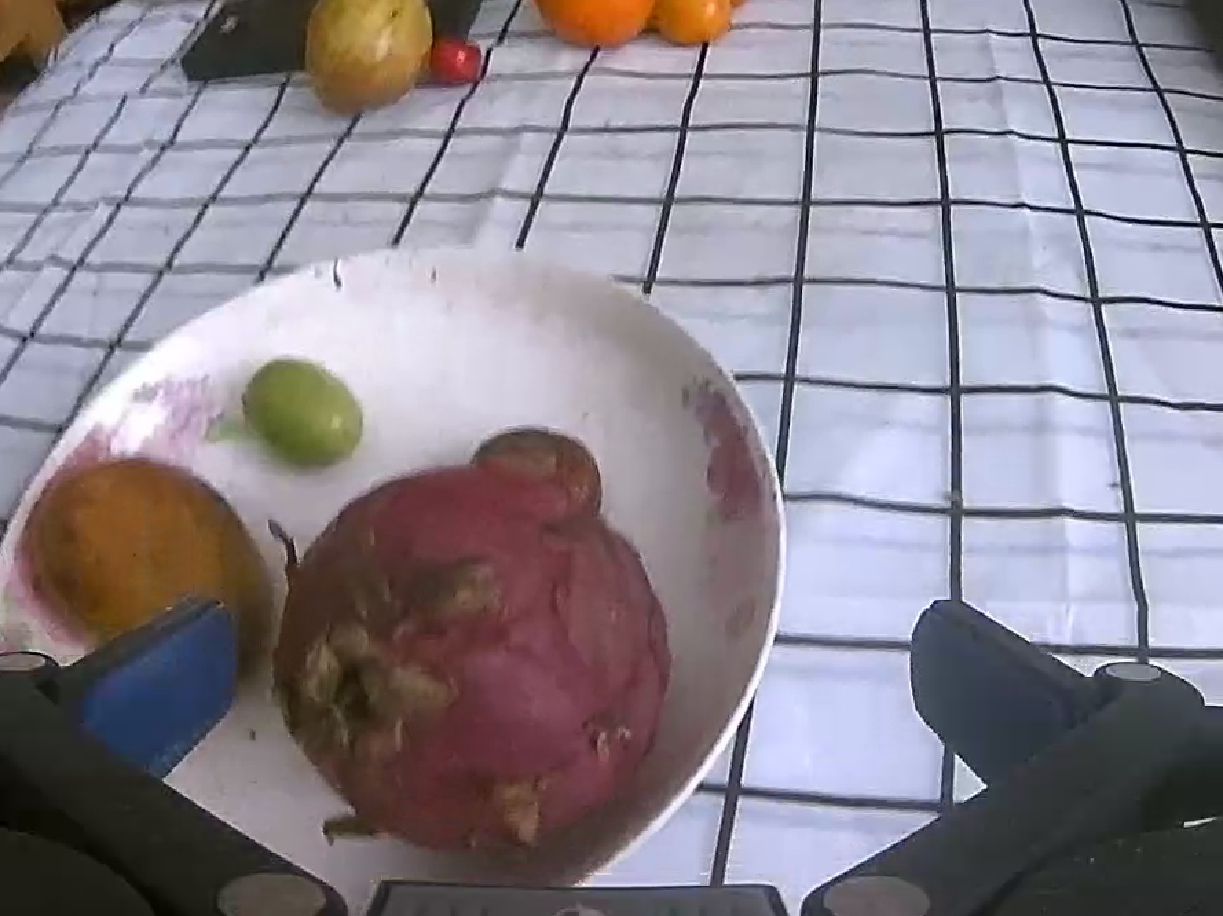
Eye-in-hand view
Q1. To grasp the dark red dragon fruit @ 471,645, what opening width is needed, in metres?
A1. About 0.069 metres

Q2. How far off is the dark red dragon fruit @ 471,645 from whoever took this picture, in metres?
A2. About 0.160 metres

